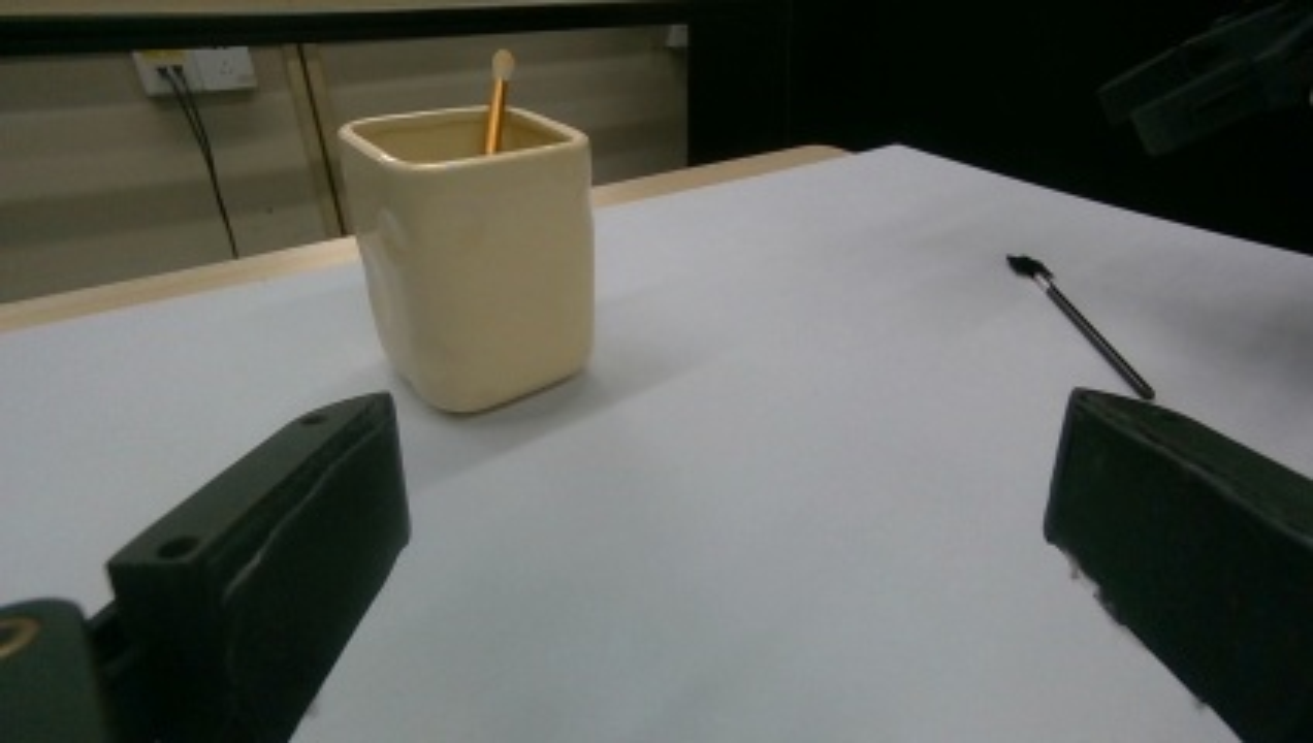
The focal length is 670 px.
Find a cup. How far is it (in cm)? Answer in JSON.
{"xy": [472, 221], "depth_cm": 24.2}
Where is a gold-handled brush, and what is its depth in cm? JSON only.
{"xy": [503, 63], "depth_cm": 30.2}
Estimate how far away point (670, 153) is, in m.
1.984
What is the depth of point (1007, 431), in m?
0.297
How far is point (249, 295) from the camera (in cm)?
37.9
